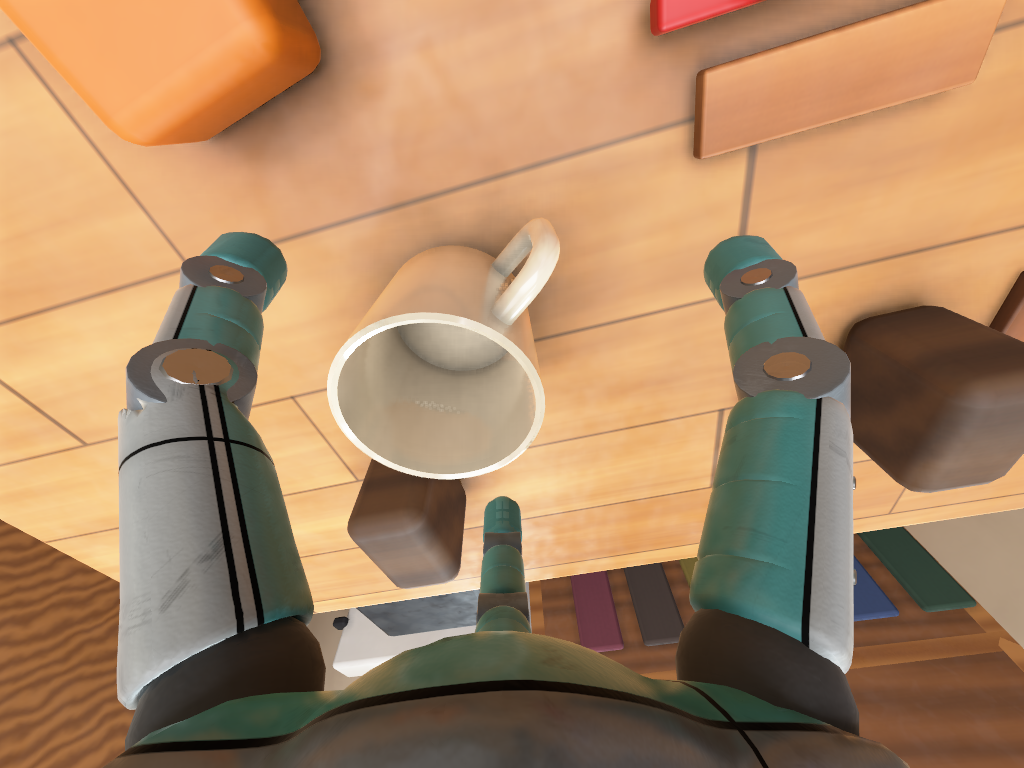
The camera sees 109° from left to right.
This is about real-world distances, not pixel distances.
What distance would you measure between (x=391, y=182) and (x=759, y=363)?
19.1cm

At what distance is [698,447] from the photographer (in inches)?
12.35

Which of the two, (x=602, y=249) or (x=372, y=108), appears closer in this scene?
(x=372, y=108)

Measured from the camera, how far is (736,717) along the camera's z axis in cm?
3.5

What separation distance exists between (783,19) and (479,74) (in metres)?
0.133

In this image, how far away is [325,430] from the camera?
0.954 ft

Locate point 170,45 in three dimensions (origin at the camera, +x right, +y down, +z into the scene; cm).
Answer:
(-11.3, -11.2, 12.0)

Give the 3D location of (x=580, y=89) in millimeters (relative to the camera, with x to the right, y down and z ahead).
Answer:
(32, -136, 169)

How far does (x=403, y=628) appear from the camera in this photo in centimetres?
93.1

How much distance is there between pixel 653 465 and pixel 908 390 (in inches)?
6.67

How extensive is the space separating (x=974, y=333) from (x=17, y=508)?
0.744 metres

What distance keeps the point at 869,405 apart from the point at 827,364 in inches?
9.78

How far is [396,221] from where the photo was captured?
0.657ft

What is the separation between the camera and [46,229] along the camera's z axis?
0.650ft

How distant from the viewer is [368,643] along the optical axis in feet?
4.126

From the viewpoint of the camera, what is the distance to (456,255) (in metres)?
0.189

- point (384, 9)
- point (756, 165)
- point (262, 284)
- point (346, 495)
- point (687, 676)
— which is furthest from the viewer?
point (346, 495)

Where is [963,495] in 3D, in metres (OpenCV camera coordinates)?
(0.453, 0.112, 0.365)

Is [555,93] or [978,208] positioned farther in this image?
[978,208]

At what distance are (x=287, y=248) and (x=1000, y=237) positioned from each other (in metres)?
0.415

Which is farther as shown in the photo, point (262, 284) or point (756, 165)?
point (756, 165)

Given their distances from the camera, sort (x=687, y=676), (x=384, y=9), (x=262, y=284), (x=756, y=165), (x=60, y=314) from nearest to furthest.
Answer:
(x=687, y=676) → (x=262, y=284) → (x=384, y=9) → (x=756, y=165) → (x=60, y=314)

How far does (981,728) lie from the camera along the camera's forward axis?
1.857ft
